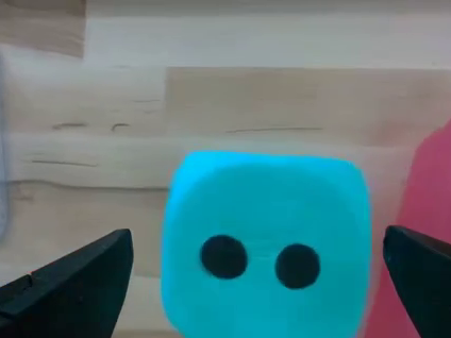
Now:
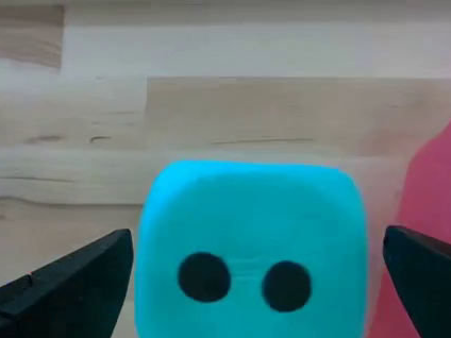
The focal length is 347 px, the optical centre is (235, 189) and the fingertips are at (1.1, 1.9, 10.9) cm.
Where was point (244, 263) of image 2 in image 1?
[259, 245]
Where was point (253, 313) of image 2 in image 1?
[267, 289]
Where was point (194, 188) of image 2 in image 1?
[212, 177]
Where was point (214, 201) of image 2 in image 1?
[232, 189]
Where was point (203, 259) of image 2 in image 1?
[223, 241]
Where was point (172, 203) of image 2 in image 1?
[194, 191]
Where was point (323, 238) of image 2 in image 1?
[331, 224]
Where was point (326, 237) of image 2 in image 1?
[333, 223]
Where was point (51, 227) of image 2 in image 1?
[78, 209]
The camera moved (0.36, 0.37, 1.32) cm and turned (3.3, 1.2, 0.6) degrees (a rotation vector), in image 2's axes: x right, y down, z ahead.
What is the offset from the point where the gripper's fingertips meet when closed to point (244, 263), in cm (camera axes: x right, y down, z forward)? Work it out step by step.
Match in image 1: (259, 245)
Lens distortion: small
With the camera's turn undone = (259, 245) rotated by (-3.3, -1.2, -0.6) degrees = (253, 265)
Disparity in x = 253 - 244 = 9 px, too small to triangulate
Estimated depth ≈ 11.6 cm
Right of the camera = (x - centre x) * depth / focal length = (244 - 235) * 11.6 / 347 = 0.3 cm
Down from the camera = (y - centre y) * depth / focal length = (263 - 189) * 11.6 / 347 = 2.5 cm
Offset = (right, down, depth) - fingertips = (0.3, 2.5, 11.6) - (1.1, 1.9, 10.9) = (-0.8, 0.6, 0.7) cm
Between the fingers? yes
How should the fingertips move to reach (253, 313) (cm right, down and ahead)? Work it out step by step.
Match in image 1: (267, 289)
Lens distortion: small
With the camera's turn undone = (267, 289) rotated by (-3.3, -1.2, -0.6) degrees = (261, 311)
Disparity in x = 261 - 253 = 8 px, too small to triangulate
Estimated depth ≈ 11.5 cm
Right of the camera = (x - centre x) * depth / focal length = (253 - 235) * 11.5 / 347 = 0.6 cm
Down from the camera = (y - centre y) * depth / focal length = (313 - 189) * 11.5 / 347 = 4.1 cm
Offset = (right, down, depth) - fingertips = (0.6, 4.1, 11.5) - (1.1, 1.9, 10.9) = (-0.5, 2.2, 0.6) cm
Between the fingers? no
